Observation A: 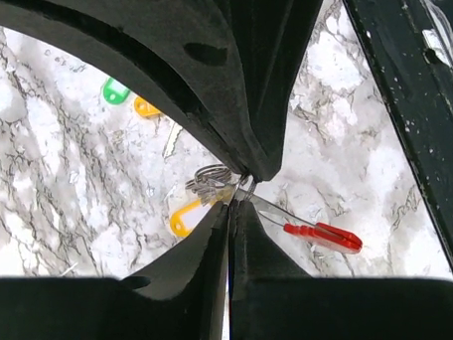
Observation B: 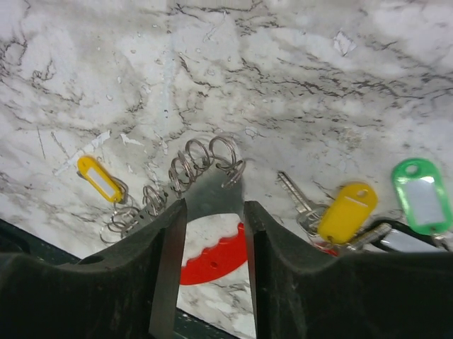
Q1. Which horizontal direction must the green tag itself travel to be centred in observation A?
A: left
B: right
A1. B

